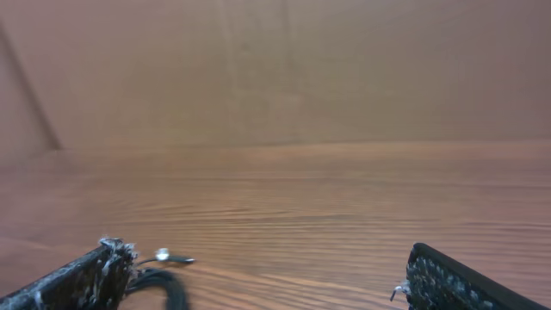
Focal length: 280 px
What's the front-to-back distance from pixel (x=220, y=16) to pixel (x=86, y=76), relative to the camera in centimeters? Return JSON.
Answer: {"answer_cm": 18}
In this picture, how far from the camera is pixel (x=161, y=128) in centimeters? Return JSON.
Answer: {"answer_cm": 77}
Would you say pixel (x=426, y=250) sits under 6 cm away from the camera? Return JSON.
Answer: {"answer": false}
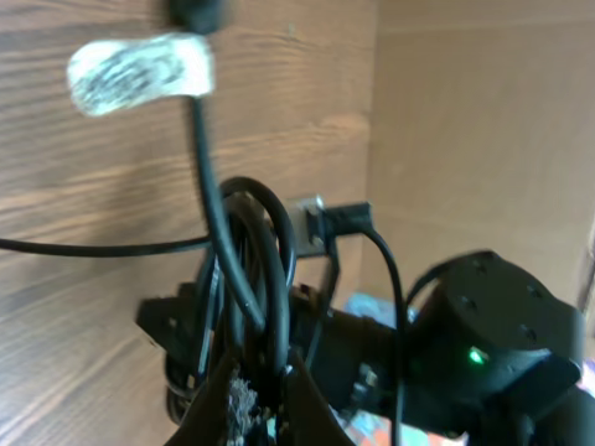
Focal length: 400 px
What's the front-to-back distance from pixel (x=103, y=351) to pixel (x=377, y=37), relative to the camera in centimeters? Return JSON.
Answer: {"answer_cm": 47}
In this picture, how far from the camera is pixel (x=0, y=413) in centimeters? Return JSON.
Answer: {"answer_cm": 28}
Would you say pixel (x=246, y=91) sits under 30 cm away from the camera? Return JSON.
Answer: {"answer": false}
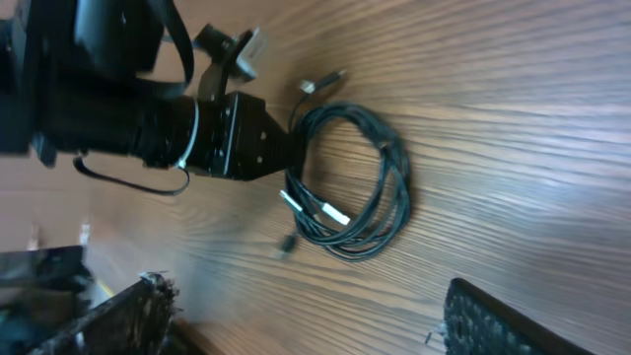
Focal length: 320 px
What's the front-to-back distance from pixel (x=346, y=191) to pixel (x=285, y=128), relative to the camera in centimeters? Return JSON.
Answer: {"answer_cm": 6}
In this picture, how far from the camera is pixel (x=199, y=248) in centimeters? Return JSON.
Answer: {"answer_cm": 49}
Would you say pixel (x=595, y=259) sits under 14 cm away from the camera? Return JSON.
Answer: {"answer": false}
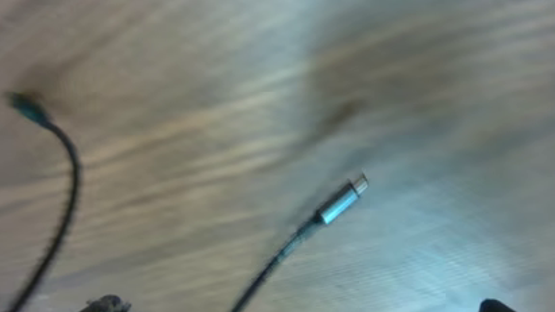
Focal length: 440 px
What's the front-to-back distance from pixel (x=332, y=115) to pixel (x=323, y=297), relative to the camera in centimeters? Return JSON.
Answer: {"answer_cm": 4}
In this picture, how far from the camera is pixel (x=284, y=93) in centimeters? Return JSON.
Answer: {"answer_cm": 24}
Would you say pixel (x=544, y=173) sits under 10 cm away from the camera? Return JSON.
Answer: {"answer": false}
